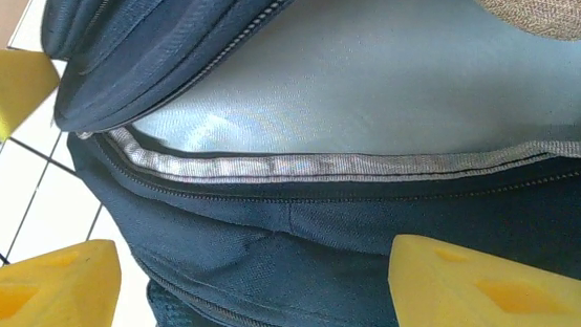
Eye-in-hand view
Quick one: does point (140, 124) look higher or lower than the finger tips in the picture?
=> higher
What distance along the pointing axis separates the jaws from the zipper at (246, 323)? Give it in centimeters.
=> 2.8
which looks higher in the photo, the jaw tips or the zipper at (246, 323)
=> the jaw tips
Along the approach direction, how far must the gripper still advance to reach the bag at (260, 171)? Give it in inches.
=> 2.5
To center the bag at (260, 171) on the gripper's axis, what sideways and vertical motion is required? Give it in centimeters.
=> right: 0.4, then down: 2.1
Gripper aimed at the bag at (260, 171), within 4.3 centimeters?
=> yep
